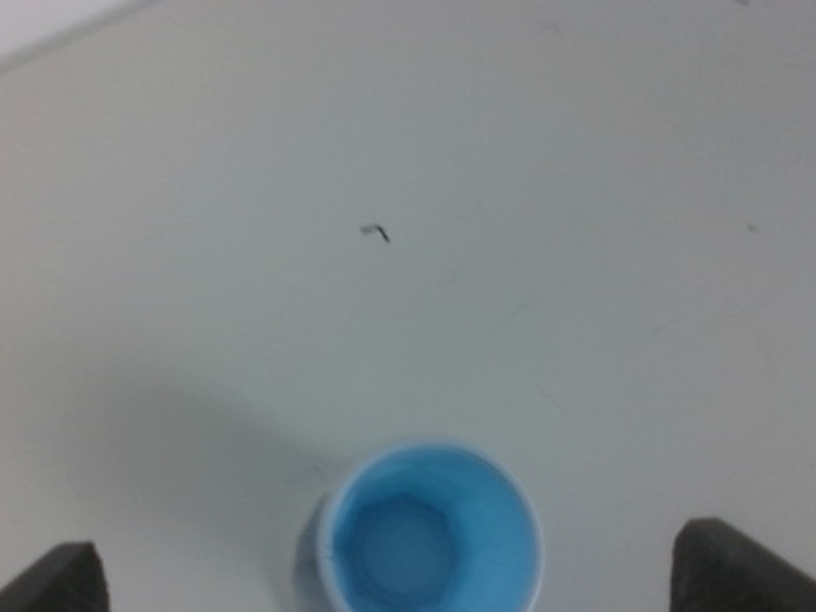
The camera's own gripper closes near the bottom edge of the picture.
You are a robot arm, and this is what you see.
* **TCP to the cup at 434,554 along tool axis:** 222 millimeters
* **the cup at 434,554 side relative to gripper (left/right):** Right
